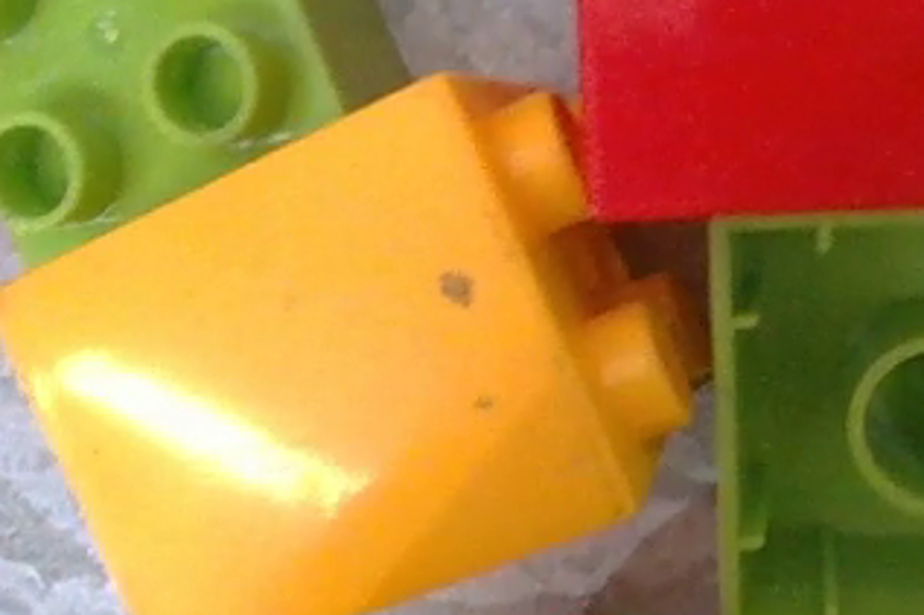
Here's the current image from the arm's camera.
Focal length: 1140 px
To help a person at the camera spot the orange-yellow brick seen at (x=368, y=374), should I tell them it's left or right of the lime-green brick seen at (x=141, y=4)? right
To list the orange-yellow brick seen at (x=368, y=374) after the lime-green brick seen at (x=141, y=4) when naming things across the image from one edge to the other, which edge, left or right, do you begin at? left
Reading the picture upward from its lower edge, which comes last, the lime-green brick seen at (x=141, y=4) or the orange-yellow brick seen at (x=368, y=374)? the lime-green brick
